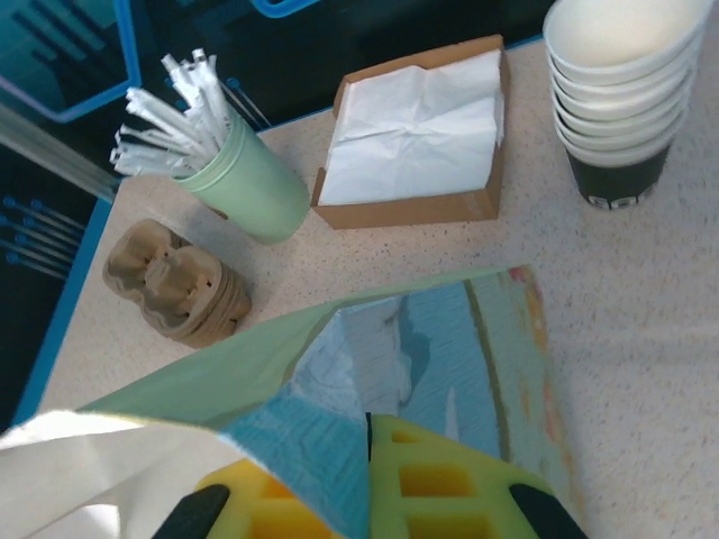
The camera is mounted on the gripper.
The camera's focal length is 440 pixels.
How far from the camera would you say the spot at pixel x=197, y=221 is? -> 708 millimeters
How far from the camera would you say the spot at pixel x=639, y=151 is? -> 315 millimeters
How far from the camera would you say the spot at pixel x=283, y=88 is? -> 668 millimeters
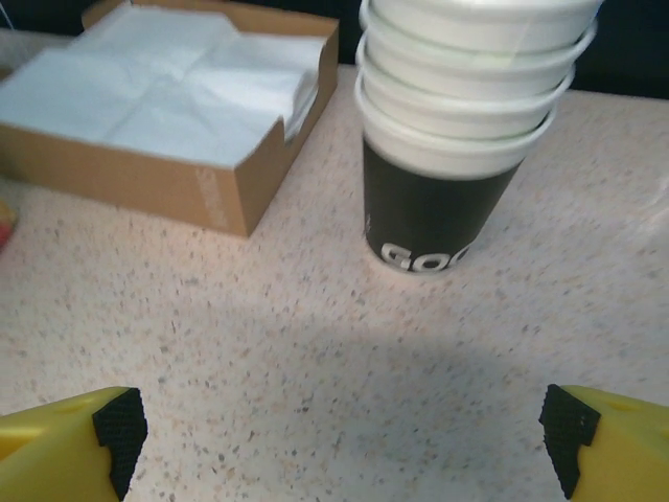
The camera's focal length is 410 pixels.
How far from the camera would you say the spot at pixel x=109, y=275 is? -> 247 millimeters
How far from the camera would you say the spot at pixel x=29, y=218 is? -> 274 millimeters
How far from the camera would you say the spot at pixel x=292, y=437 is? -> 191 millimeters
